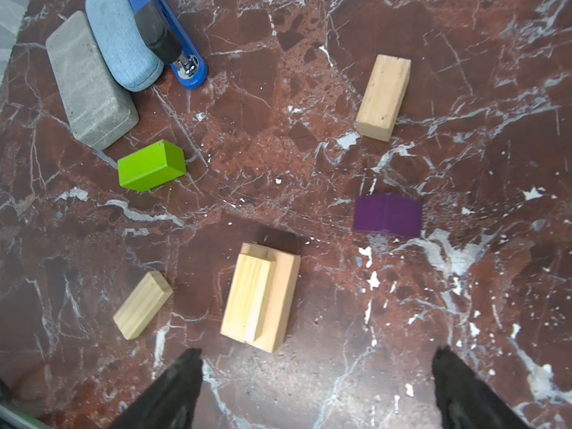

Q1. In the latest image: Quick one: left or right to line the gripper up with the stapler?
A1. left

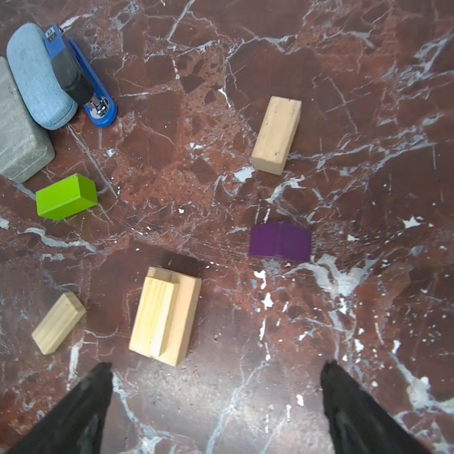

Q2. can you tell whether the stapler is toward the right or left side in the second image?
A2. left

